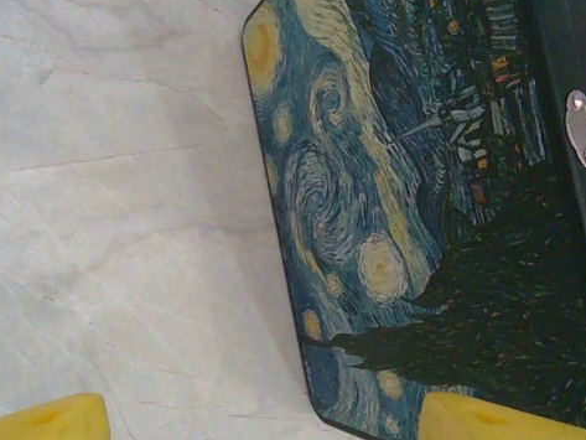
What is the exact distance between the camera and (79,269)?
9.48 inches

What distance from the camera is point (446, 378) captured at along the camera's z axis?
19.4 centimetres

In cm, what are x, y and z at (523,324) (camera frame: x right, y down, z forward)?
(7.5, 3.4, 16.2)

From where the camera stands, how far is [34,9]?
9.76 inches

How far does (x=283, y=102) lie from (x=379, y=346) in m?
0.138

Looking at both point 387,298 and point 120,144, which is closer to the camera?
point 387,298

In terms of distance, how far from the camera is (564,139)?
144mm

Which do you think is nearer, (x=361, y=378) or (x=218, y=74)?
(x=361, y=378)

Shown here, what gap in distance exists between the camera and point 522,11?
5.90 inches

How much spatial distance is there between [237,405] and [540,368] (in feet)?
0.547

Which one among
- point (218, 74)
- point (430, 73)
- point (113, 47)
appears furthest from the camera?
point (218, 74)

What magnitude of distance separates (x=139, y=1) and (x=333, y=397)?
9.79 inches

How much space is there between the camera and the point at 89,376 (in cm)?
23.6

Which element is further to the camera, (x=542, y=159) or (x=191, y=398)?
(x=191, y=398)

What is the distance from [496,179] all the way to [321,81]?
10.5 centimetres

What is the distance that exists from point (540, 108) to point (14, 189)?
227 millimetres

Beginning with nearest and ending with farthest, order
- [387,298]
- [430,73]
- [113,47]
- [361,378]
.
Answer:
[430,73] < [387,298] < [361,378] < [113,47]

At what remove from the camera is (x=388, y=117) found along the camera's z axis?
0.201m

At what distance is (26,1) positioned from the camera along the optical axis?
0.247 m

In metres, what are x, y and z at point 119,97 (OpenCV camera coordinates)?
(-0.095, -0.067, 0.263)

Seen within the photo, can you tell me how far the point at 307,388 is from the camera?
0.291 m

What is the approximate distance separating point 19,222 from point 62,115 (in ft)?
0.196

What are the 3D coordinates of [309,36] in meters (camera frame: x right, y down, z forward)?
(0.007, -0.089, 0.240)
